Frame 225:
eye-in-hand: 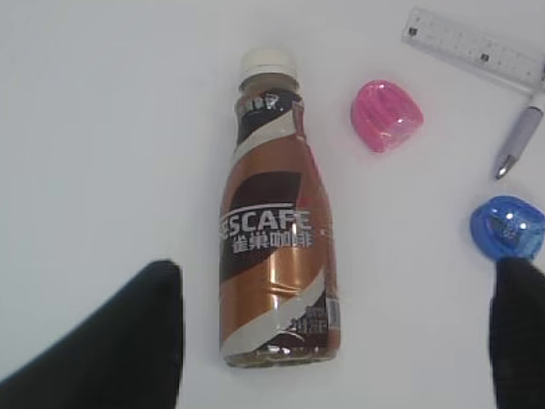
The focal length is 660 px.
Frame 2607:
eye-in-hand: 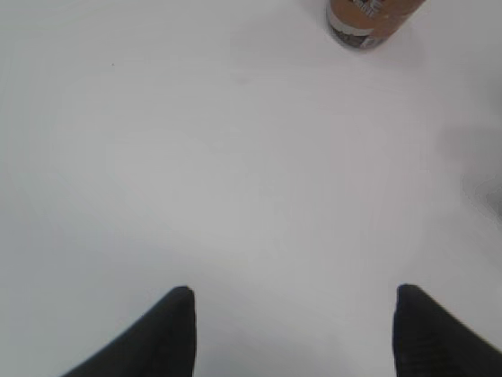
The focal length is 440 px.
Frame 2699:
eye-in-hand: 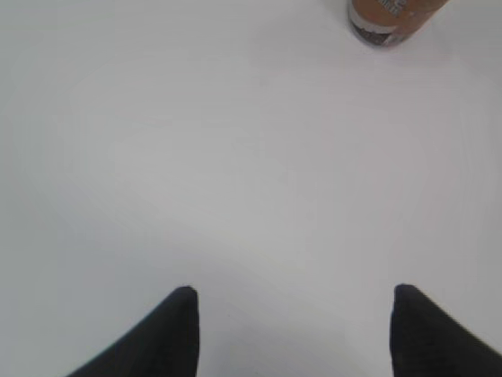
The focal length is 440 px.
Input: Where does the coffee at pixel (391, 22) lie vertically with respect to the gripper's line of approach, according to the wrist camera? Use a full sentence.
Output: In the wrist view, the vertical jog that puts the tool tip in line with the coffee at pixel (391, 22) is 7.8 cm up.
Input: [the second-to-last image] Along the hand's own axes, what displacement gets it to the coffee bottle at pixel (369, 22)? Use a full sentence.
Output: In gripper coordinates, the offset from the fingertips to the coffee bottle at pixel (369, 22) is 5.2 cm right, 7.7 cm up and 22.5 cm forward.
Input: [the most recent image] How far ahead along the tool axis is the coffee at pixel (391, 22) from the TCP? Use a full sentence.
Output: The approach depth from the fingertips to the coffee at pixel (391, 22) is about 21.7 cm.
